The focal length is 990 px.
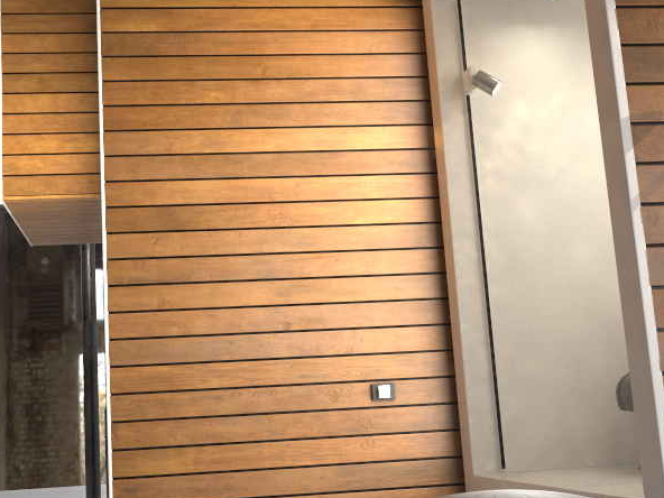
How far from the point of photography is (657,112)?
329cm

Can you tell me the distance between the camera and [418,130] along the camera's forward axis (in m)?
5.33

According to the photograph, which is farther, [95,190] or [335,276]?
[95,190]

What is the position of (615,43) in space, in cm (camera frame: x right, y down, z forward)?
(93, -68, 331)

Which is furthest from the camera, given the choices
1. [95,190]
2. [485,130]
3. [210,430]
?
[95,190]

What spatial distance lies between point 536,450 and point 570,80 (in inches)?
76.4

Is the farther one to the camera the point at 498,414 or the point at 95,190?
the point at 95,190

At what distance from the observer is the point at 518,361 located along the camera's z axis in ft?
16.4

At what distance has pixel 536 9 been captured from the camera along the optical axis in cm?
538

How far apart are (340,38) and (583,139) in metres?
1.39

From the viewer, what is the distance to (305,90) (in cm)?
526

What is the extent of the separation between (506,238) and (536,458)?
1.10 m

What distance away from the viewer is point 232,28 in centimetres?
525

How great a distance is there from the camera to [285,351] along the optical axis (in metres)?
4.99

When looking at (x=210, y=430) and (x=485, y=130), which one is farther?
(x=485, y=130)

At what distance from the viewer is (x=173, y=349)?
4.90 metres

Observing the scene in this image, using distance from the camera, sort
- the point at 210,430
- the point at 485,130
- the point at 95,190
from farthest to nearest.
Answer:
1. the point at 95,190
2. the point at 485,130
3. the point at 210,430

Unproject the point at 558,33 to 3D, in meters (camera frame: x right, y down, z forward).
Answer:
(1.20, -1.15, 5.38)

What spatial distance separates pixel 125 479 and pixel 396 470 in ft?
4.39

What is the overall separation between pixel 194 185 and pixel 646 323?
8.55ft

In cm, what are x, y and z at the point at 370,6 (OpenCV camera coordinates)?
(21, -132, 542)

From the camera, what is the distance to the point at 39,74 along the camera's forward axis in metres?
6.22

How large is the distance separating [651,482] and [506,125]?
8.16 feet
